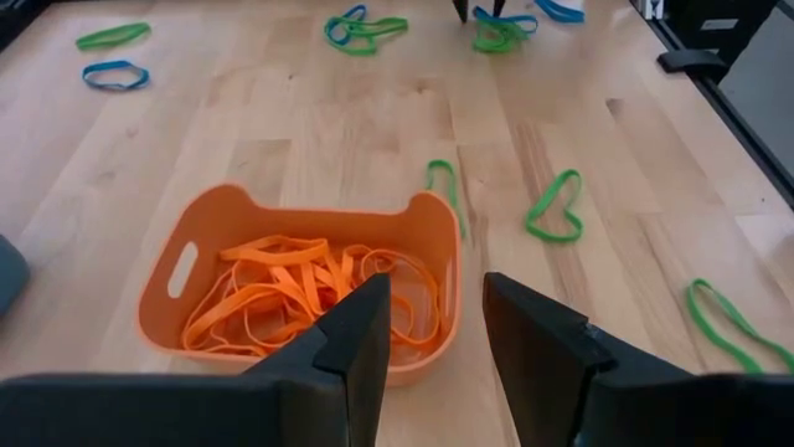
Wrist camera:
What is the depth gap between the gripper fingertips and the small orange plastic basket at x=427, y=242, along the approach direction only?
Around 0.129 m
